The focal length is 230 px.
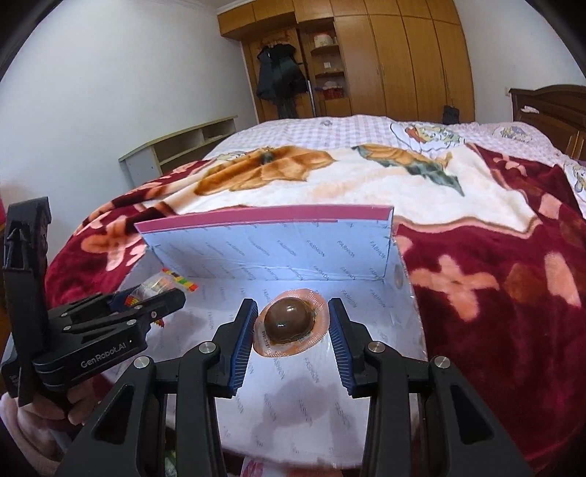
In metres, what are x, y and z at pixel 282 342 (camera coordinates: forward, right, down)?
(0.105, -0.005, 0.048)

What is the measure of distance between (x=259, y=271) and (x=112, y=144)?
1.67 meters

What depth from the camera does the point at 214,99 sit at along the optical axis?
81.65 inches

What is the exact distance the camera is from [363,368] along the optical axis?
2.72 inches

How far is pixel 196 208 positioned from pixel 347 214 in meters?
0.39

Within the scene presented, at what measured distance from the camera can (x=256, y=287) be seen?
0.23 metres

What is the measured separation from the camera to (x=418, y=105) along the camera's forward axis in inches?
76.61

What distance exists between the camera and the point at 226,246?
21.9 cm

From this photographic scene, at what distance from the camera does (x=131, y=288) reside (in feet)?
0.56

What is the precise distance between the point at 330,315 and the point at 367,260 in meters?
0.10

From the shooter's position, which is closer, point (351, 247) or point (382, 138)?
point (351, 247)

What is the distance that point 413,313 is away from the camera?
0.12 metres

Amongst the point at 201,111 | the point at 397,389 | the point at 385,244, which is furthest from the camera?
the point at 201,111

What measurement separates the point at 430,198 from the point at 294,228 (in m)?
0.29

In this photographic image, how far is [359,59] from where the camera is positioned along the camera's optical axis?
1.81 meters

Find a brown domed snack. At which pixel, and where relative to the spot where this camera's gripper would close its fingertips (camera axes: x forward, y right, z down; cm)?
(289,323), offset (-2.3, -0.3, 0.1)

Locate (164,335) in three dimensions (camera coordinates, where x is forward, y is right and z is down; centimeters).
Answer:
(19.9, -13.8, 9.5)

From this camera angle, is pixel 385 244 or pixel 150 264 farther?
pixel 150 264
